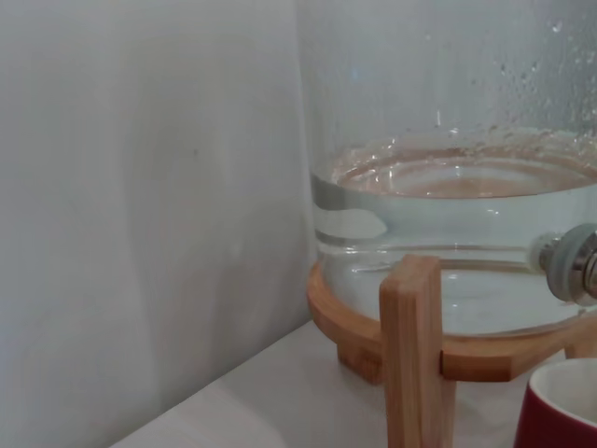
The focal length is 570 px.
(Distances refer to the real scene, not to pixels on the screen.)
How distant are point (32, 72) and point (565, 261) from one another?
25.2 centimetres

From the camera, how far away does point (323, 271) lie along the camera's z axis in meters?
0.29

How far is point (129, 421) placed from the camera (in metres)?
0.36

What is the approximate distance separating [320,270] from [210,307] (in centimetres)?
12.4

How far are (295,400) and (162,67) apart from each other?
222mm

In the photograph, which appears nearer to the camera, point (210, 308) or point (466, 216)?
point (466, 216)

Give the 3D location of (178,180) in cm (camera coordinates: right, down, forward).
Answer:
(-7.0, -2.9, 35.3)

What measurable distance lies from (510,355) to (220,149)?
0.22m

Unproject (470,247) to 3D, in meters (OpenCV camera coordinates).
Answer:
(0.072, 0.009, 0.230)

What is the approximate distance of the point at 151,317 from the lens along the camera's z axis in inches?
14.05

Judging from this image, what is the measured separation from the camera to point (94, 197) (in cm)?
31.3

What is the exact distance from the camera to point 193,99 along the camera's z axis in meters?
0.35

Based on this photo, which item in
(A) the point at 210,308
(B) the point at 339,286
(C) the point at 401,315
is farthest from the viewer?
(A) the point at 210,308

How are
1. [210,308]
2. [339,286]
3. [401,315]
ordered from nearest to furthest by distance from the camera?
[401,315] → [339,286] → [210,308]

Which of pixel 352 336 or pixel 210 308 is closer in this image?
pixel 352 336

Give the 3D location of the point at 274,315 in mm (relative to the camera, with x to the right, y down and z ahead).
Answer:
(-14, 69, 445)

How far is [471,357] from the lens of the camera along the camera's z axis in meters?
0.22

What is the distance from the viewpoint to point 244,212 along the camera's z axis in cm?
40.0

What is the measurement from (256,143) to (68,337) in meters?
0.17

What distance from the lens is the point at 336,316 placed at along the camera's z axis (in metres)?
0.26

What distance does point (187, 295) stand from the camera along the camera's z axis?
37.5 centimetres

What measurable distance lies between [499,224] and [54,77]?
0.725 ft

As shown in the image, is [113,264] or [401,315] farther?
[113,264]
